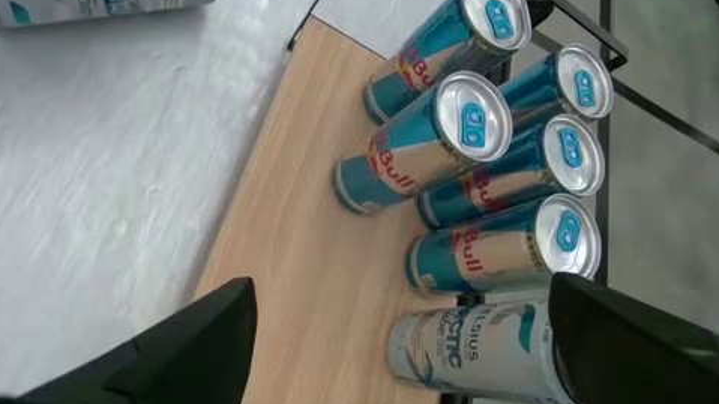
Prompt: Can you estimate how wide the blue-and-silver canned beverage at (500, 253) actually is in millimeters? Reply in plain English.
Response: Around 46 mm, I'd say.

Prompt: Determine the length of the blue-and-silver canned beverage at (500, 253). [millimeters] Reply in plain English.
Response: I'd say 137 mm.

Prompt: If I'm looking through this camera, how far away is the blue canned beverage at (565, 86) in millimeters? Reply in plain English.
Response: About 310 mm from the camera.

Prompt: Please give distance of the blue canned beverage at (565, 86) from the blue-and-silver canned beverage at (500, 253). [millimeters] Reply in plain English.
Response: Estimated: 117 mm.

